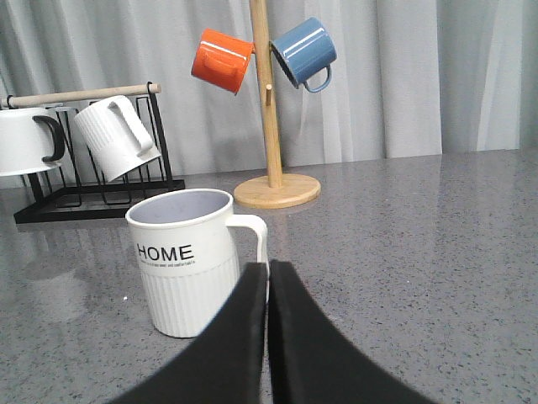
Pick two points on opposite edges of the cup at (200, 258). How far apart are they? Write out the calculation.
Physical size ≈ 10.0 cm
Opposite edges: (141, 274), (266, 242)
Size in the image = sqrt((266 - 141)^2 + (274 - 242)^2) = 129 px
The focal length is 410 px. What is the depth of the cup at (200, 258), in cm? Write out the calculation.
Depth = focal length * physical size / size in the image = 410 * 10.0 / 129 = 31.8 cm
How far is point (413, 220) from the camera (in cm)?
49.4
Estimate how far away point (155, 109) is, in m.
0.633
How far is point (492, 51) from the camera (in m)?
0.674
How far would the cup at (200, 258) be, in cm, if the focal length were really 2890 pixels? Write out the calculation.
Depth = focal length * physical size / size in the image = 2890 * 10.0 / 129 = 224.0 cm
